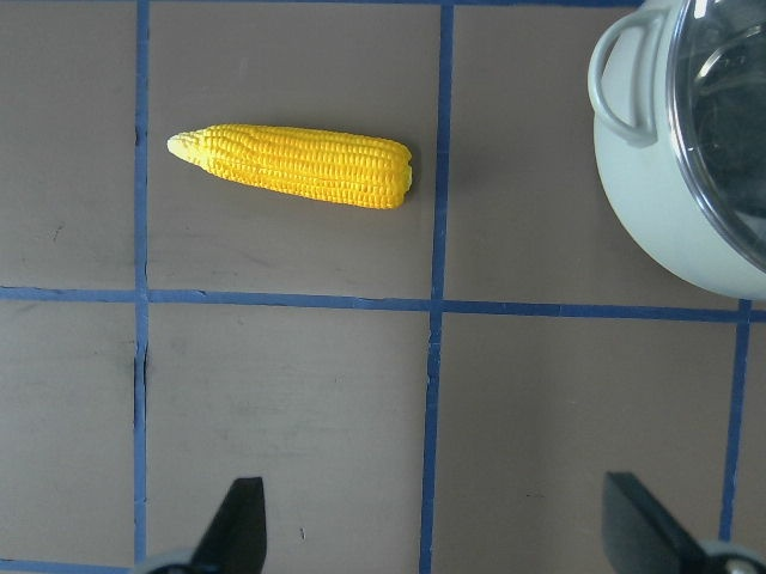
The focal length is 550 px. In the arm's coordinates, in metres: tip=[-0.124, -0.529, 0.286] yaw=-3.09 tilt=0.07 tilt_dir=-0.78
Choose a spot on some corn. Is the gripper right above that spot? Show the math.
Corn: at (317, 164)
Spot straight below the gripper: (419, 342)
Gap right in the picture: about -0.072 m
Gap up in the picture: about 0.134 m
Picture right, in the arm's axes = (cos(yaw), sin(yaw)) = (cos(-3.09), sin(-3.09)) = (-0.999, -0.052)
Picture up, in the arm's axes = (-sin(yaw), cos(yaw)) = (0.052, -0.999)
Move = gap right * picture right + gap up * picture up = -0.072 * (-0.999, -0.052) + 0.134 * (0.052, -0.999) = (0.079, -0.130) m
New position = tip + move = (-0.124, -0.529) + (0.079, -0.130) = (-0.045, -0.659) m
Length of the move = sqrt(0.079^2 + (-0.130)^2) = 0.152 m
Lined up (within 0.02 m)? 0.152 >= 0.02, so no
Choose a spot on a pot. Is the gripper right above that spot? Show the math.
Pot: at (676, 72)
Spot straight below the gripper: (419, 342)
Gap right in the picture: about 0.135 m
Gap up in the picture: about 0.164 m
Picture right, in the arm's axes = (cos(yaw), sin(yaw)) = (cos(-3.09), sin(-3.09)) = (-0.999, -0.052)
Picture up, in the arm's axes = (-sin(yaw), cos(yaw)) = (0.052, -0.999)
Move = gap right * picture right + gap up * picture up = 0.135 * (-0.999, -0.052) + 0.164 * (0.052, -0.999) = (-0.126, -0.171) m
New position = tip + move = (-0.124, -0.529) + (-0.126, -0.171) = (-0.250, -0.700) m
Length of the move = sqrt((-0.126)^2 + (-0.171)^2) = 0.212 m
Lined up (within 0.02 m)? 0.212 >= 0.02, so no
